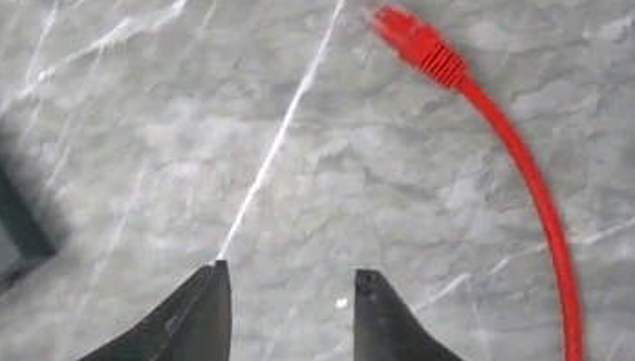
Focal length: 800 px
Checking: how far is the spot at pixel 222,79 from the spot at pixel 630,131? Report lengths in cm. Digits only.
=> 14.8
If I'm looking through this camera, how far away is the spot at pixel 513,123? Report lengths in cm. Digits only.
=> 28.1
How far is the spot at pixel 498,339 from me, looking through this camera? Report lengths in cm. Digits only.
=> 27.9
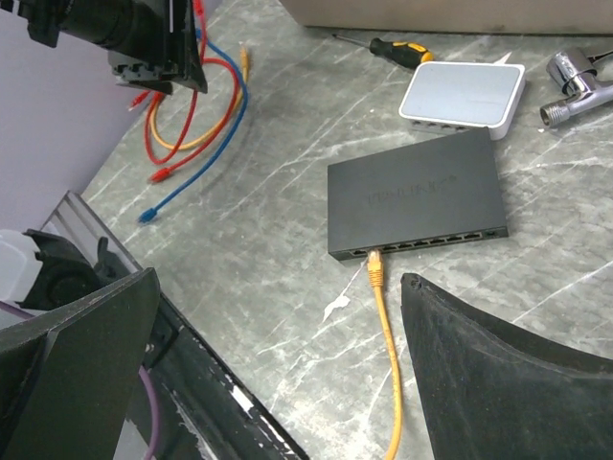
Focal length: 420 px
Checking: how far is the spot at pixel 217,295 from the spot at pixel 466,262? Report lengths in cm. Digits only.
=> 27.2
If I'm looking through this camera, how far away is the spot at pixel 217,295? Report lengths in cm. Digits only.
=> 48.0
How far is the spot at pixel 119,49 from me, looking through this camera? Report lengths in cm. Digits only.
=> 39.7
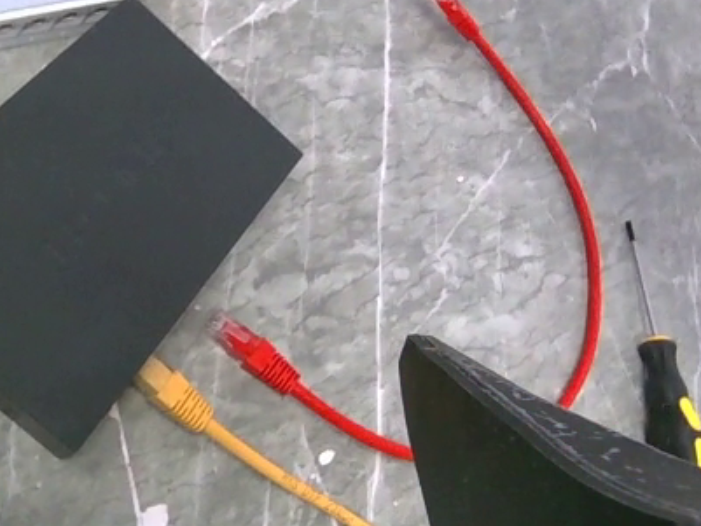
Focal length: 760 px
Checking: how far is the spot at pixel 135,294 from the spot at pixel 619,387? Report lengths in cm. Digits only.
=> 28.0
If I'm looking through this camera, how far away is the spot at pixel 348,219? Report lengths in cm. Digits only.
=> 36.2
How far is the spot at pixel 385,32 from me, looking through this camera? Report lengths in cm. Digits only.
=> 41.7
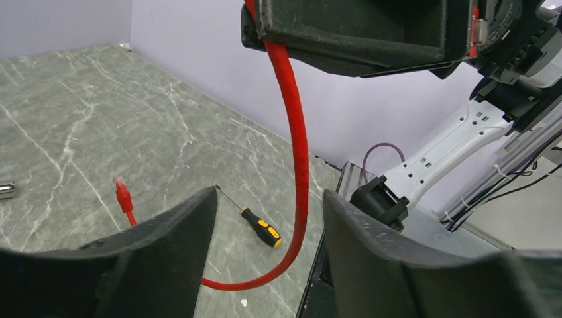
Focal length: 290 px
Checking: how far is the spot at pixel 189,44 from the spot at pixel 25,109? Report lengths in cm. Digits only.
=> 40.5
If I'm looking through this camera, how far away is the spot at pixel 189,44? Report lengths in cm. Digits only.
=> 75.9
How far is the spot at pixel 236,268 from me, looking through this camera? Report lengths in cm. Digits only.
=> 41.4
